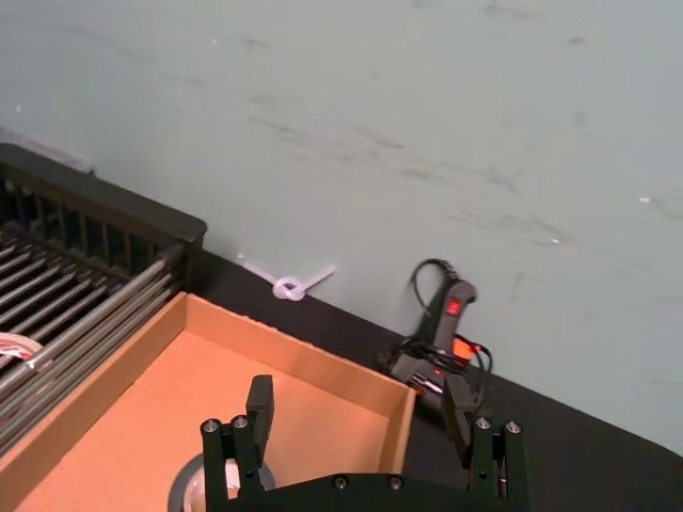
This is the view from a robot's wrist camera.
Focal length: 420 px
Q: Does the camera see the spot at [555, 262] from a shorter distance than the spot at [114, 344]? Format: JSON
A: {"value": false}
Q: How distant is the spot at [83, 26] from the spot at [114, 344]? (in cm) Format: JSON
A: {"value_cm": 30.0}
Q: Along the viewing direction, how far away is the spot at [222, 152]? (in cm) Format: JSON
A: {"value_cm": 39.0}
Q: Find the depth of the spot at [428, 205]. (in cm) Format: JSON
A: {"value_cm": 34.4}
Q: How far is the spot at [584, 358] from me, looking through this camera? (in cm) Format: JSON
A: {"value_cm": 36.3}
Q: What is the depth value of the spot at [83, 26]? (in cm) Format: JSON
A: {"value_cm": 38.1}
